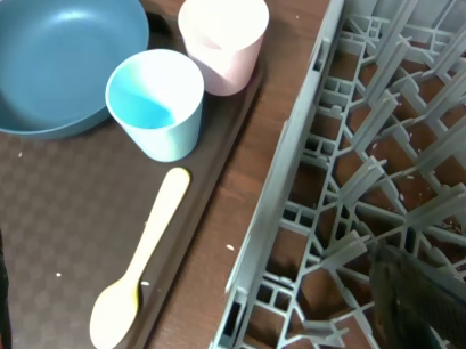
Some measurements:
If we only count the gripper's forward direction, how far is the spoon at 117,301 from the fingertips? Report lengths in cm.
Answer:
14.3 centimeters.
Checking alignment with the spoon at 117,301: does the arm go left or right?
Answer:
Left.
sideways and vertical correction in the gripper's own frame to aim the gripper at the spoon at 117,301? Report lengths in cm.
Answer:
Left: 5.1 centimeters, then down: 16.5 centimeters.
